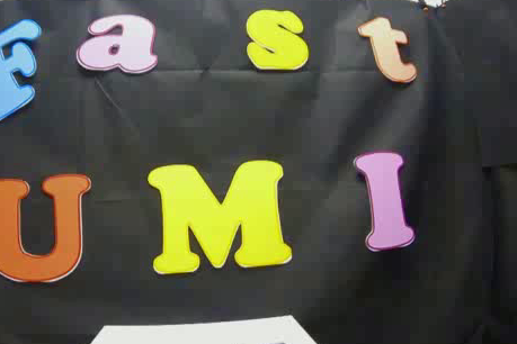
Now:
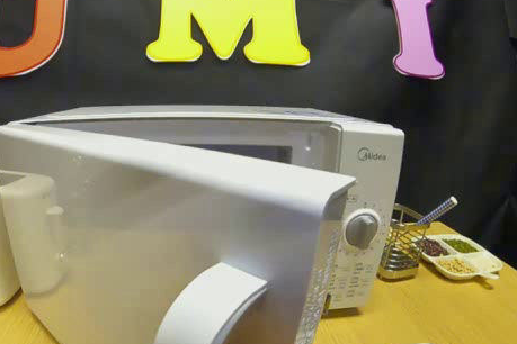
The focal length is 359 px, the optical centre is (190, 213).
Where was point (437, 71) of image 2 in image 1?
[407, 238]
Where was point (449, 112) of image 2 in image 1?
[422, 264]
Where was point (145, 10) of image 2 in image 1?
[148, 218]
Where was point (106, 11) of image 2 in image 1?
[115, 219]
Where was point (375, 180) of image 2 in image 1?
out of view
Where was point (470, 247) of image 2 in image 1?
out of view
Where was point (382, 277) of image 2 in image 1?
out of view
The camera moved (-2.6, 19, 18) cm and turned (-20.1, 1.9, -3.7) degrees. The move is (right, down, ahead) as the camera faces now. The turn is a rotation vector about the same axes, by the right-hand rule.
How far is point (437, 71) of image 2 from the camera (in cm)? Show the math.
In image 1: (407, 238)
Lens distortion: too large to triangulate
Depth ≈ 65.1 cm
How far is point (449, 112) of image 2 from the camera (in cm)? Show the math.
In image 1: (422, 264)
Lens distortion: too large to triangulate
Depth ≈ 68.1 cm
